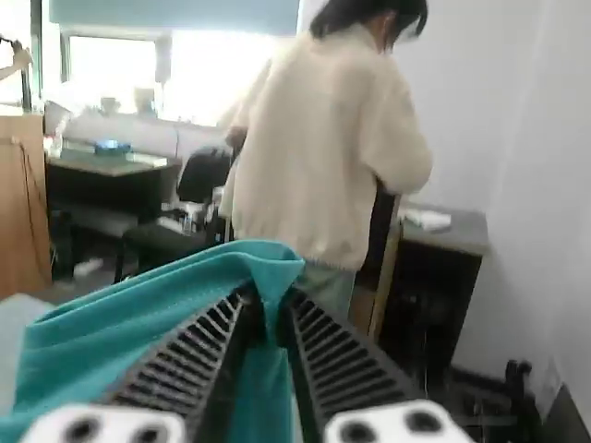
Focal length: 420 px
In camera coordinates, pixel (x=377, y=181) has a depth of 3.0 feet.
From where the picture was taken, pixel (x=458, y=376) is about 6.1 feet away.
Between pixel (x=444, y=208) and pixel (x=256, y=85), the distance is 3.6 feet.
The Euclidean distance from pixel (x=151, y=185) to pixel (x=473, y=328) measures 5.6 feet.
